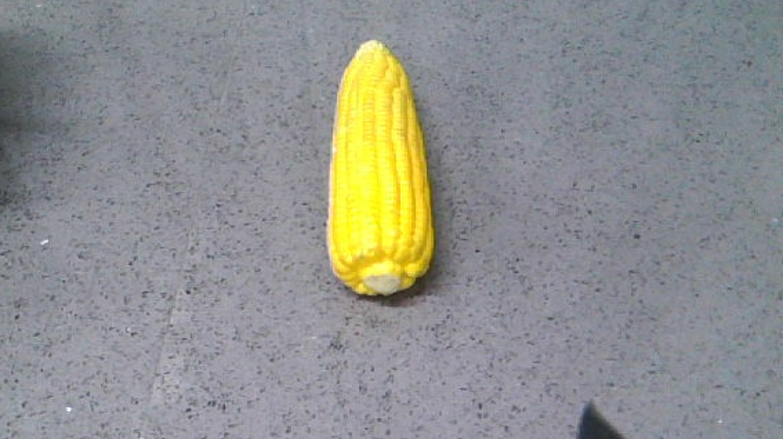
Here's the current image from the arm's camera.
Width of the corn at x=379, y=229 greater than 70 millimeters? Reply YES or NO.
NO
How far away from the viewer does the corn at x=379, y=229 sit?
approximately 311 millimeters
